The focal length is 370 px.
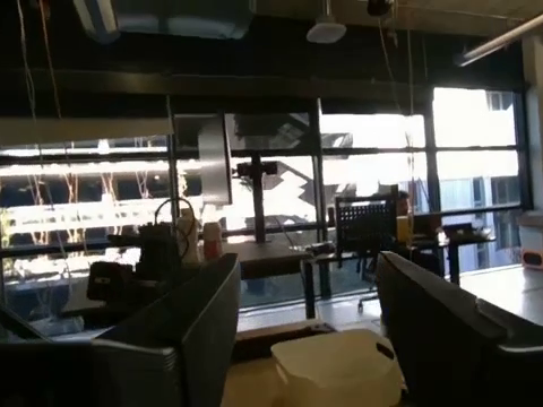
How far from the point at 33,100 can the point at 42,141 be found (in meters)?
0.352

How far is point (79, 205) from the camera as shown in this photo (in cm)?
332.3

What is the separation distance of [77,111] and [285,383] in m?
3.339

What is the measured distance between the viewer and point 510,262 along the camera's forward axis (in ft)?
15.366

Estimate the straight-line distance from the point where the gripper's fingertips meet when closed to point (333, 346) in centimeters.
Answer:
63.8

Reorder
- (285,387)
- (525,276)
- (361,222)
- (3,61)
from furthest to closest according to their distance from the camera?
(525,276)
(3,61)
(361,222)
(285,387)

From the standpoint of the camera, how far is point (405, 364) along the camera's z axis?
0.087 m

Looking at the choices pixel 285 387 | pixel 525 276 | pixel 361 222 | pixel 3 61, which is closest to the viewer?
pixel 285 387

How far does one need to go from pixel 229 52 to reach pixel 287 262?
2.850m

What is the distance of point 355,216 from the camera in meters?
2.593

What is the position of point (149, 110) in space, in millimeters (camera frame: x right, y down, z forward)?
(-1112, -856, 3380)

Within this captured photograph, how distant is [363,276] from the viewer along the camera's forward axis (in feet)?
11.449

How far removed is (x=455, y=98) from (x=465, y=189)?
1.097 metres

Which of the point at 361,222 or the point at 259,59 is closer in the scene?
the point at 361,222

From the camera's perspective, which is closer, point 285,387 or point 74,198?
point 285,387

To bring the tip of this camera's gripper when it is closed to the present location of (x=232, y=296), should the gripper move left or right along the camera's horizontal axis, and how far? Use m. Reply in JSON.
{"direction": "left", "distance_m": 0.023}

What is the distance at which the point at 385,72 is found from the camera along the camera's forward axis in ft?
13.119

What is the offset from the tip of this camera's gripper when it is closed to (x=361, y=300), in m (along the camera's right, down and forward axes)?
(0.831, 0.886, 3.298)

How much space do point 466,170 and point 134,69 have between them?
3849mm

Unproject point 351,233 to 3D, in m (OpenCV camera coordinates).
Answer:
(0.565, 0.212, 2.579)

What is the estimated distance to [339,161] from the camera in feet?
12.750

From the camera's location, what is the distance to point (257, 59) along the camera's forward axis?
3.604 m

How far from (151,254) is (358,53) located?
385.3cm

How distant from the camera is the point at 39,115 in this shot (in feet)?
10.234

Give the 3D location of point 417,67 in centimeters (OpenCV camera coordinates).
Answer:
(167.0, -155.1, 412.1)

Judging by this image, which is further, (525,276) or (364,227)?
(525,276)

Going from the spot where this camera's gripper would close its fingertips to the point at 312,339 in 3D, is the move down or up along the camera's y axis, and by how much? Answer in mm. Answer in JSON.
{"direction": "down", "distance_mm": 234}
